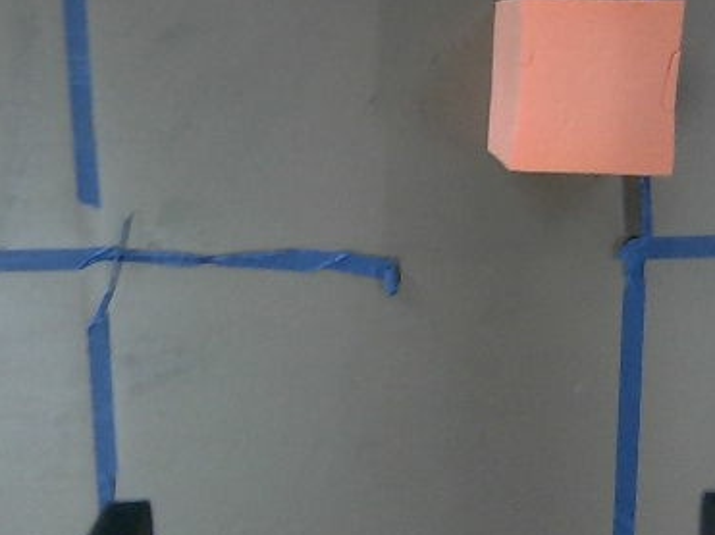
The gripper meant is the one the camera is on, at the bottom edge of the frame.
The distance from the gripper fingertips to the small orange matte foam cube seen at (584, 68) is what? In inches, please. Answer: About 8.0 inches straight-line.
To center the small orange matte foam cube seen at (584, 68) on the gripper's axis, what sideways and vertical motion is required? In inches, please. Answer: It's 2.7 inches to the right and 3.4 inches up in the gripper's frame.
